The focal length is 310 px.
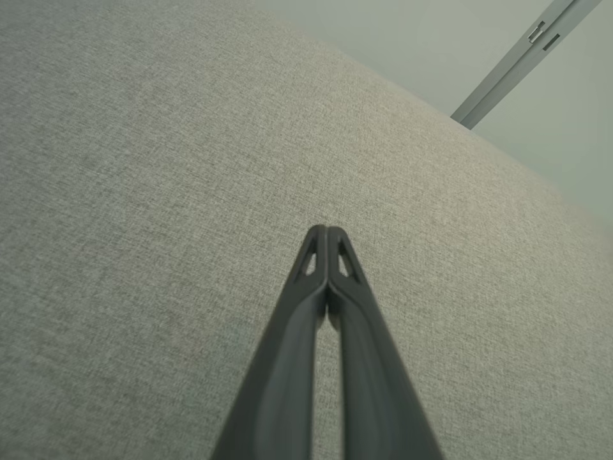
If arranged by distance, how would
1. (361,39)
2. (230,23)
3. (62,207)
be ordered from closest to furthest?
(62,207)
(230,23)
(361,39)

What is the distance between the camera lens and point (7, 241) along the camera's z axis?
0.395ft

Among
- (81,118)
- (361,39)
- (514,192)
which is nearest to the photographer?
(81,118)

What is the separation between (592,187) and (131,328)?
3.174 ft

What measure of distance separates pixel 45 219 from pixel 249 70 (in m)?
0.176

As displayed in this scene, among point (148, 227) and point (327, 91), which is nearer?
point (148, 227)

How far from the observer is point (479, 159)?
0.333 meters

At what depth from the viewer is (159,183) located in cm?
15.8

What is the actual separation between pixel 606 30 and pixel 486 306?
0.667 metres

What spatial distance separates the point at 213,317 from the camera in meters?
0.138

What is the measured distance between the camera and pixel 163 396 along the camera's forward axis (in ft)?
0.393

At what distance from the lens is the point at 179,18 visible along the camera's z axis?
0.246 metres

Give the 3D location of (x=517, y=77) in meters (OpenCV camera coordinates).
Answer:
(0.426, -0.307, 0.600)

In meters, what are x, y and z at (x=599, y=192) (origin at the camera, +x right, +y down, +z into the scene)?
(0.711, -0.090, 0.713)

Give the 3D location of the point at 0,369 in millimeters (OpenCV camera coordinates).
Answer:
(-104, 47, 104)

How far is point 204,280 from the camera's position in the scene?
0.471ft

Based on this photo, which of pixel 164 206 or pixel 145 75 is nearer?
pixel 164 206

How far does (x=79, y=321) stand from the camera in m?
0.119

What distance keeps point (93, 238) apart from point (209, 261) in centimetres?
4.8

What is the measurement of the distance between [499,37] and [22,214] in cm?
72.0

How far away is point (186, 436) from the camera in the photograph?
0.385 feet

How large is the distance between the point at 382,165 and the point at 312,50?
6.44 inches

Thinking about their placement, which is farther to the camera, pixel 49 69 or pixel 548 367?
pixel 548 367
